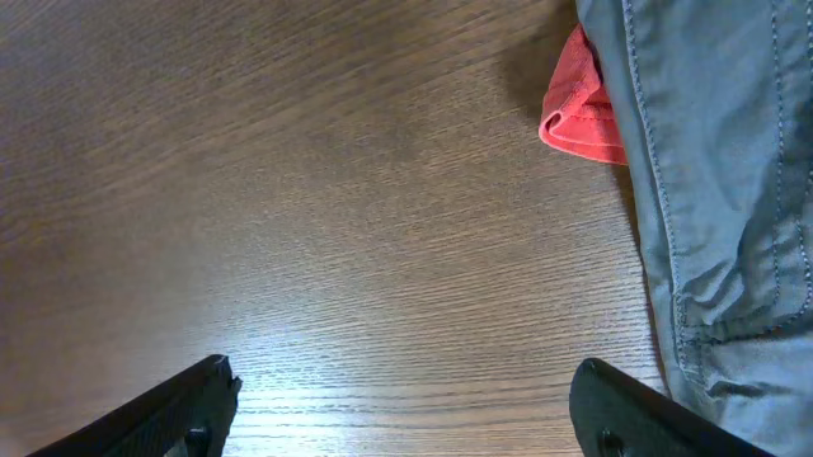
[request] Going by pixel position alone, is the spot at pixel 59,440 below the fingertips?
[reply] Yep
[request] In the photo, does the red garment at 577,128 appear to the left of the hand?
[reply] Nope
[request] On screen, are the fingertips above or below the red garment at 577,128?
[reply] Below
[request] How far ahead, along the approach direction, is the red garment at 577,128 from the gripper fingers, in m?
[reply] 0.082
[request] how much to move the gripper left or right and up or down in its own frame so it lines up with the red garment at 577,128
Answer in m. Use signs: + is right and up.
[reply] [0.064, 0.041]
